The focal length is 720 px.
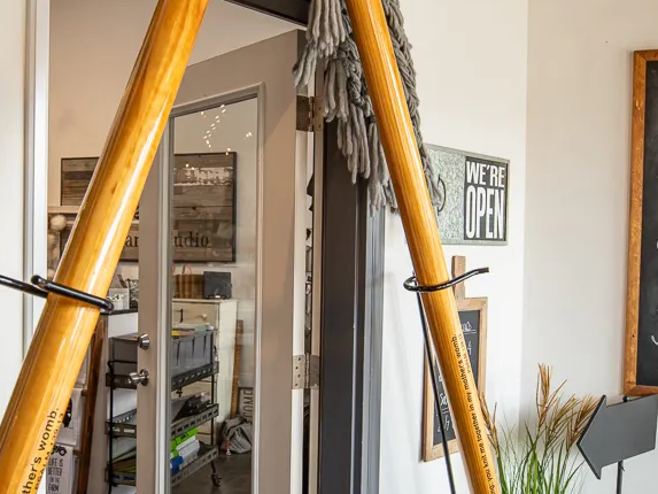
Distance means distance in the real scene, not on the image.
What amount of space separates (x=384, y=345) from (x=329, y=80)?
0.71 meters

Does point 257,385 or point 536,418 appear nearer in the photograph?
point 257,385

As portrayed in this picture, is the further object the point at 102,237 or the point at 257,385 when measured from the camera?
the point at 257,385

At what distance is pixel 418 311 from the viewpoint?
2.10m

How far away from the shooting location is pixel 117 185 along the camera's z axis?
3.05 ft

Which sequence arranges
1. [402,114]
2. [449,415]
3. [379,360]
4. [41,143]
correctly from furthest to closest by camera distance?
[449,415] > [379,360] > [402,114] > [41,143]

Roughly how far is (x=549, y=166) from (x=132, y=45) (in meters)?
1.84

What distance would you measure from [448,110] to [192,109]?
2.68 ft

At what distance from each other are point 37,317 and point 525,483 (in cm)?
176

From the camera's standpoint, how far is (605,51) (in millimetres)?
2616

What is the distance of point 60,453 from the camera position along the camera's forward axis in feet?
10.6

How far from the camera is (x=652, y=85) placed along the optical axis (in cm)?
257

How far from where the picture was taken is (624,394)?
8.50 feet

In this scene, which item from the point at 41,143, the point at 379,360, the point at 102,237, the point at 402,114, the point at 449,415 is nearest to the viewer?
the point at 102,237

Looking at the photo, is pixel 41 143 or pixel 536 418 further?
pixel 536 418

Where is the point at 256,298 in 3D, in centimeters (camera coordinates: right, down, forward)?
(-22, 15, 209)

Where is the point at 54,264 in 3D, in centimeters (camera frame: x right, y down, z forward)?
(-161, 11, 403)

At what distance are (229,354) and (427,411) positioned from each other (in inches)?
24.7

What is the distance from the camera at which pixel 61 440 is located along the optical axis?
10.6 ft

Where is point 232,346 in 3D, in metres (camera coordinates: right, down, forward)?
(-0.31, 0.31, 2.24)

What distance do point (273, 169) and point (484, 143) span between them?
0.77 metres

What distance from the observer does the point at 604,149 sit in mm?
2624

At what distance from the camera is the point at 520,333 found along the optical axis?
8.82 feet
